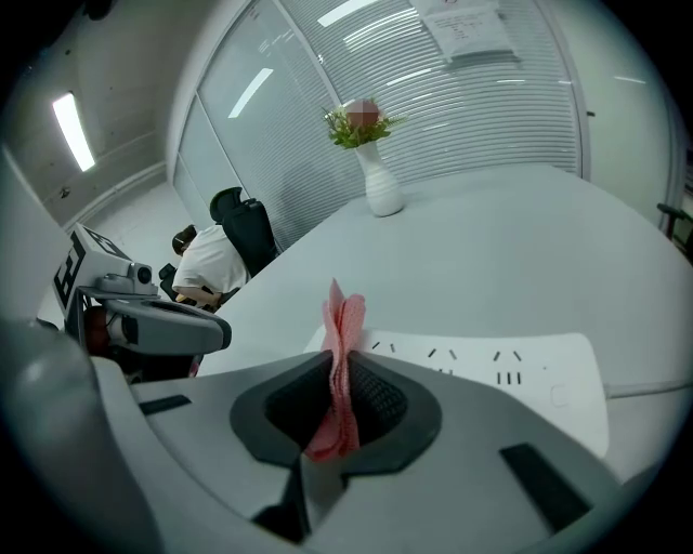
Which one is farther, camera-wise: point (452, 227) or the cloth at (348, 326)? I'd go with point (452, 227).
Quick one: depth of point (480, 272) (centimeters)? Maybe 16.5 cm.
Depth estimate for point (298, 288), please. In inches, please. 12.6 in or so.
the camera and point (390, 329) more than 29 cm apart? no
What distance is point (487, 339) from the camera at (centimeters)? 8.7 cm or so.
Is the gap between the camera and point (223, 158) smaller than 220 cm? yes
